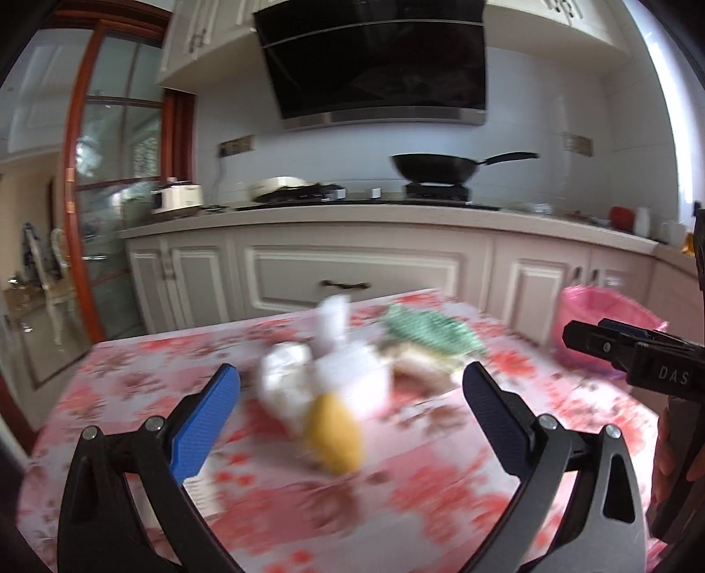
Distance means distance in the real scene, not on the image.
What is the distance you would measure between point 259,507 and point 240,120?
5.342ft

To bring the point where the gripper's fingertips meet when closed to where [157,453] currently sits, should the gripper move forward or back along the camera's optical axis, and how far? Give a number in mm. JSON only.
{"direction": "back", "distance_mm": 80}

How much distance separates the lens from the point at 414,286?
673 mm

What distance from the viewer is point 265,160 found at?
4.101 feet

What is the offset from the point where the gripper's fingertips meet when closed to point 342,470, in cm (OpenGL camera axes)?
(-0.7, -11.4, -5.9)

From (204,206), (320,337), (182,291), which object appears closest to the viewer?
(320,337)

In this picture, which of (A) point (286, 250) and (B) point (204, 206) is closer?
(A) point (286, 250)

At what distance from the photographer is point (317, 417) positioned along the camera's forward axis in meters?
0.19

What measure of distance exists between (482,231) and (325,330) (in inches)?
17.81

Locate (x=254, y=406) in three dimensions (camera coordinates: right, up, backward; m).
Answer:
(-0.112, -0.136, -0.283)

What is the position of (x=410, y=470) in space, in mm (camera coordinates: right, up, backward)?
(53, -162, -202)

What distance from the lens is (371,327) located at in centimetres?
47.1

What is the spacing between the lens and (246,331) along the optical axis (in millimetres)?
460

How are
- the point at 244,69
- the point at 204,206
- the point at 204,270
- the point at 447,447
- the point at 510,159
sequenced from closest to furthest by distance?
1. the point at 447,447
2. the point at 510,159
3. the point at 204,270
4. the point at 244,69
5. the point at 204,206

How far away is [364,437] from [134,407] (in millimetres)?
296

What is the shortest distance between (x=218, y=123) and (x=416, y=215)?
140.4 cm

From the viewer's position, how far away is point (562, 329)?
0.38 meters

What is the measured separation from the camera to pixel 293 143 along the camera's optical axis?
3.872 ft

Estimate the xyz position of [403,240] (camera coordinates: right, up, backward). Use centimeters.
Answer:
(12.6, 12.0, -63.9)

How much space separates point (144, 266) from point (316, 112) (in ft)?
3.38

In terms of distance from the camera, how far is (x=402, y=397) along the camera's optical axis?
299 millimetres

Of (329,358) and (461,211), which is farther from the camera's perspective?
(461,211)

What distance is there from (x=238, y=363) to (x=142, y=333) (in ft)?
4.78

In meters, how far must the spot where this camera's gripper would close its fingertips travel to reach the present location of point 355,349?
0.15

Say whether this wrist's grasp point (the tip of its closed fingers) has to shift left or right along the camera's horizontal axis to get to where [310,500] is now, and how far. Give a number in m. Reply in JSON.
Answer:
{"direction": "left", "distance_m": 0.033}

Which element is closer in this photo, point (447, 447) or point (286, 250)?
point (447, 447)

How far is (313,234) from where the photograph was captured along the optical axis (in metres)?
0.70
